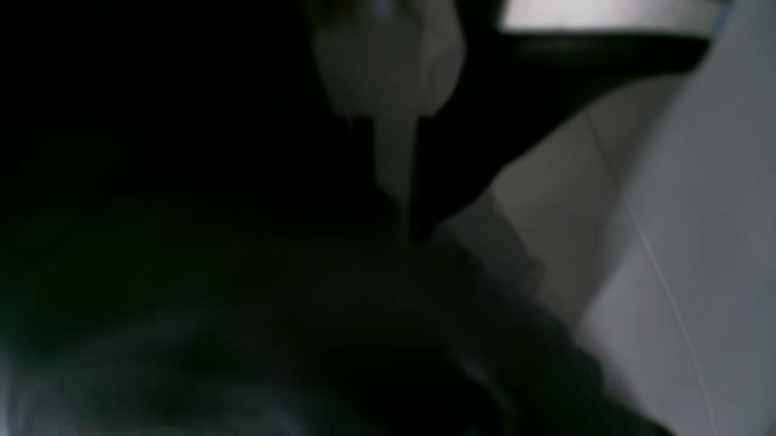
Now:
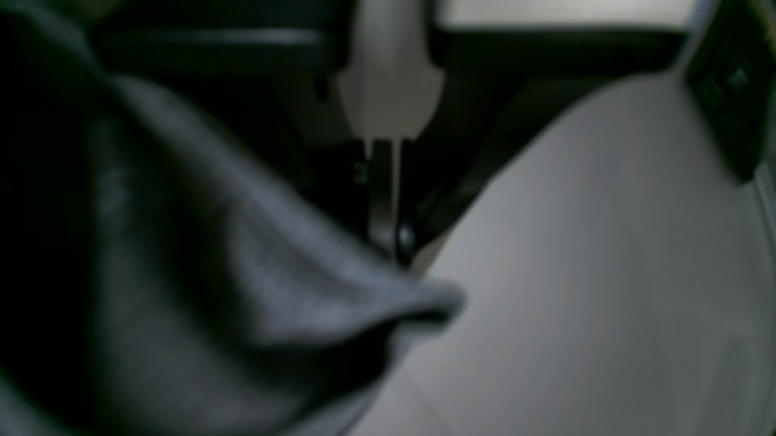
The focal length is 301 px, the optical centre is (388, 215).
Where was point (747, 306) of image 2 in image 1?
out of view
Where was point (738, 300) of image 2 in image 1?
out of view
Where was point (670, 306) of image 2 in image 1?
out of view
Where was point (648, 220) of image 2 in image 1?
out of view
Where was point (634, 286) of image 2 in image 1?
out of view
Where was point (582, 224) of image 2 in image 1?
out of view
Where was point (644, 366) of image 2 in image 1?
out of view
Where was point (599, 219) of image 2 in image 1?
out of view
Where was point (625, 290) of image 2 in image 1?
out of view
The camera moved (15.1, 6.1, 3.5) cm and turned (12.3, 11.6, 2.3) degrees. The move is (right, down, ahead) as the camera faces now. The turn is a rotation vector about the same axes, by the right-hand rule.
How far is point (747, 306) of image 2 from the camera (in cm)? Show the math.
Same point in image 1: out of view, so can't triangulate
Depth by eye ≈ 31.6 cm
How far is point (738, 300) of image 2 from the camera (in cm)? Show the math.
Same point in image 1: out of view, so can't triangulate
Depth by eye ≈ 30.5 cm
